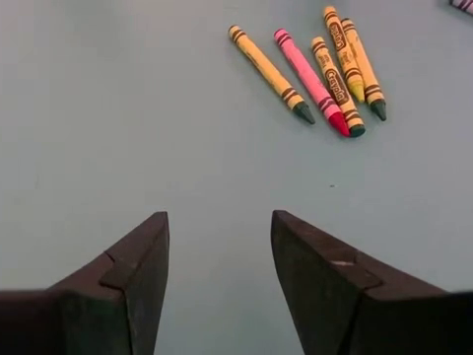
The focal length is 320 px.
Prompt: Based on the photo, which is farther from the gripper's fingertips: the red crayon at <307, 77> or the yellow-orange crayon at <293, 99>?
Response: the red crayon

Prompt: To withdraw sideways from the yellow crayon at <332, 75>, should the gripper move to the left or to the right?
Response: left

Prompt: Considering only up and down in the image, which one takes the gripper away from the yellow crayon at <332, 75>?
Response: down

